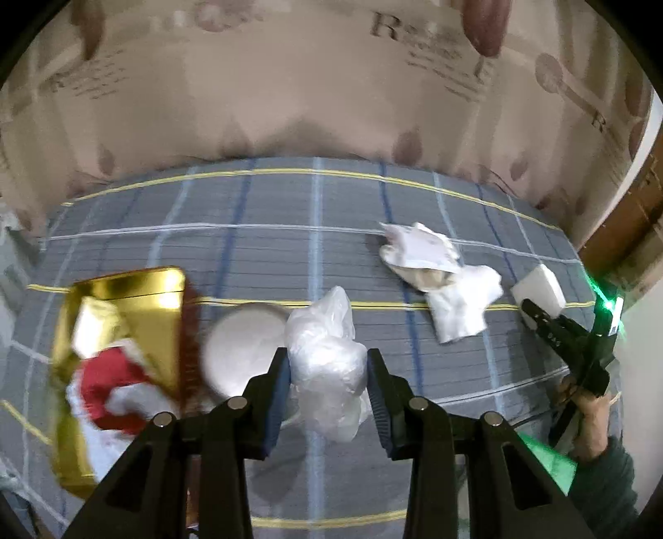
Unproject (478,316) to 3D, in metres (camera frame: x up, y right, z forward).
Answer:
(-0.032, 0.162, 0.235)

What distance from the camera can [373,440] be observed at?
19.6cm

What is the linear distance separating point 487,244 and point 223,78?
0.467 meters

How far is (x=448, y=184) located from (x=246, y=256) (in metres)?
0.362

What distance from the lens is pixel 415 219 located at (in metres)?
0.351

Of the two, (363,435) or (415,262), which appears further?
(415,262)

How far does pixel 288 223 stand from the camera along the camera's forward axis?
1.042ft

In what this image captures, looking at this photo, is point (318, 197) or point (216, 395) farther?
point (318, 197)

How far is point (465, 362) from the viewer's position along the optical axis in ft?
0.802

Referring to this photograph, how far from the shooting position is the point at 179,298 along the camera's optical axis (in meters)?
0.201

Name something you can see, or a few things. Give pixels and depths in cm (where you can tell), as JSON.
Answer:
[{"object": "steel bowl", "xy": [245, 348], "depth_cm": 19.1}, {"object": "gold-lined box", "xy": [120, 315]}, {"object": "crumpled clear plastic bag", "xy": [325, 357]}]

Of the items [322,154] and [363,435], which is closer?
[363,435]

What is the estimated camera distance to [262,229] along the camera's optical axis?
1.011 feet

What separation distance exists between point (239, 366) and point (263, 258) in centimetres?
14.0

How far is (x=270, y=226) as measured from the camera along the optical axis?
0.312 meters

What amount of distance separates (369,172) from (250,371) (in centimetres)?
33.7

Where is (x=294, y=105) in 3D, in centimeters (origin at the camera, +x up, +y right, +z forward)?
(25.7, -4.6, 29.5)

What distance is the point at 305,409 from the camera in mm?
115
